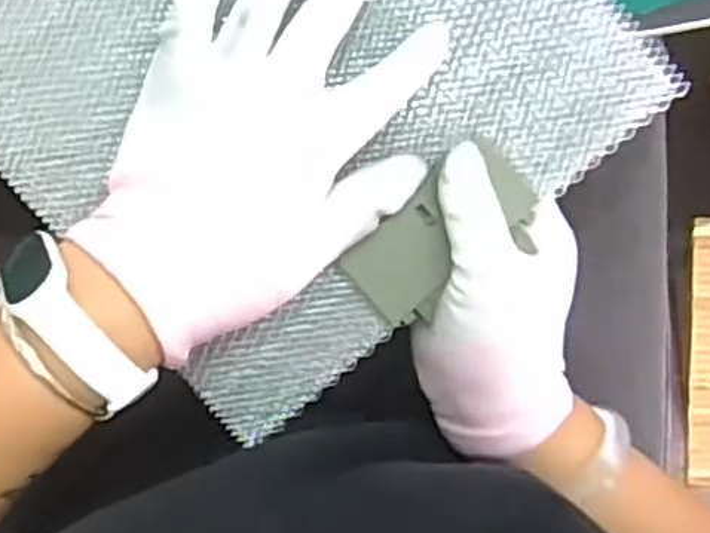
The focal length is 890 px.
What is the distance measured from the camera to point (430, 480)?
31.9cm

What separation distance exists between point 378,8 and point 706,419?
56.1 centimetres

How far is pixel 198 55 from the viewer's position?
352mm

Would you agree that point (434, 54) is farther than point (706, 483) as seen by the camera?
No

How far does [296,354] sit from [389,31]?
0.15 metres

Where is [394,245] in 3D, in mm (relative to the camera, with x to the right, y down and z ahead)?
(17, -10, 392)

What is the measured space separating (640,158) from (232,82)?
1.004ft

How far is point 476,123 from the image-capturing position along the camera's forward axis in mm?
391

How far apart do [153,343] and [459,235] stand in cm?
13.0

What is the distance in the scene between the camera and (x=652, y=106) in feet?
1.28

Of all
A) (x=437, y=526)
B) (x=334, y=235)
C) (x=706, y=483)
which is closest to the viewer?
(x=437, y=526)

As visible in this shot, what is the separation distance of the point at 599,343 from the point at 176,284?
317mm

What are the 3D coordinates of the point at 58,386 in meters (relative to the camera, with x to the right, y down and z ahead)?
(-0.105, 0.042, 0.326)

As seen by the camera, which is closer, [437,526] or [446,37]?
[437,526]

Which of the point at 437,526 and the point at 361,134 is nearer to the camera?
the point at 437,526

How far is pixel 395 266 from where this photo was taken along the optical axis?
394mm

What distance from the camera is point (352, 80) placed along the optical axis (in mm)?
370

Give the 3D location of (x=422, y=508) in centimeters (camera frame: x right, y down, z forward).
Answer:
(2.3, 7.9, 30.5)

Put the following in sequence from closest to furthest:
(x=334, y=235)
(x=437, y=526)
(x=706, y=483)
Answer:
(x=437, y=526)
(x=334, y=235)
(x=706, y=483)

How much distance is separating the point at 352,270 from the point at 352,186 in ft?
0.15

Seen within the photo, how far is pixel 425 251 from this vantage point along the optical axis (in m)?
0.39

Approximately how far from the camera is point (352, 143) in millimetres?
365

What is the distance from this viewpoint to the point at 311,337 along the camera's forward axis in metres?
0.40
